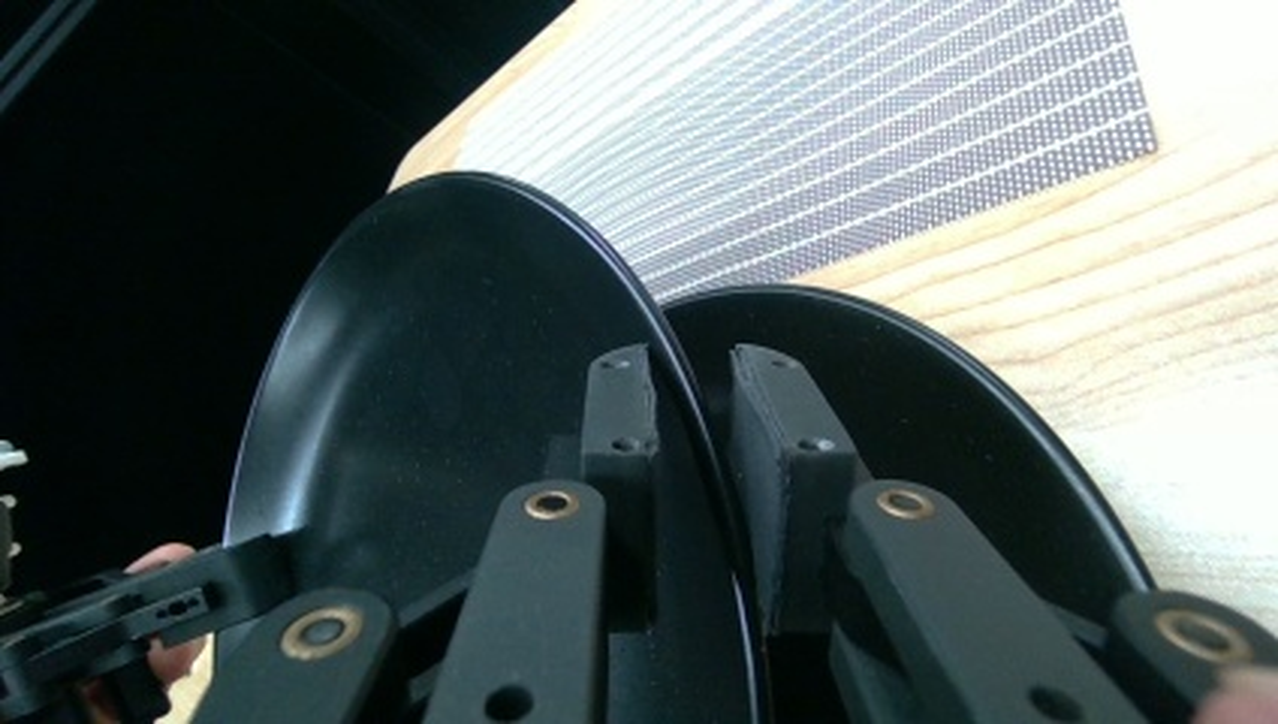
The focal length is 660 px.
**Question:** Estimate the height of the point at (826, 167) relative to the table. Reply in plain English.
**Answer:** It's 0.0 cm up.

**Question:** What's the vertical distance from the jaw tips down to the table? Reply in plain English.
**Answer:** The drop is 7.6 cm.

